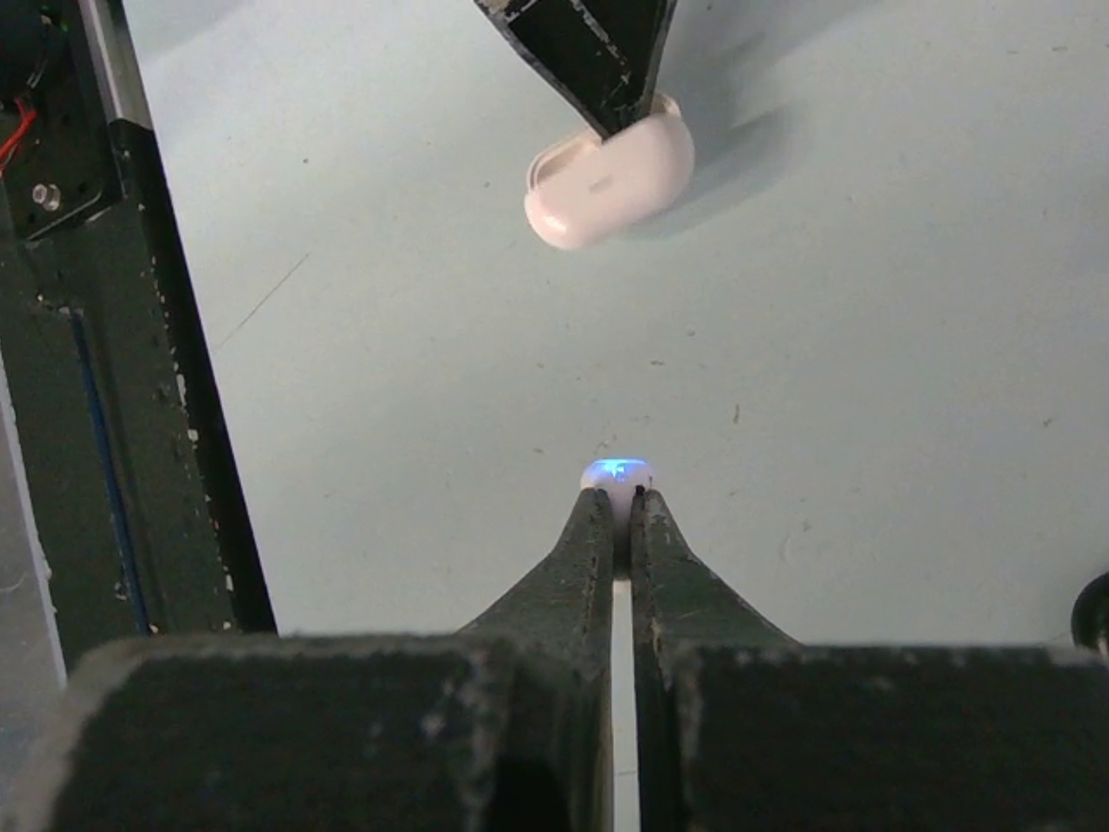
In this image, is the white charging case @ <603, 182> narrower than 2 inches?
yes
Could you tell me how long the white charging case @ <603, 182> is in the real world, in inches? Reply in plain English.
2.6 inches.
Along the viewing direction, how far away is the white charging case @ <603, 182>, in inches? Reply in plain English.
The depth is 10.6 inches.
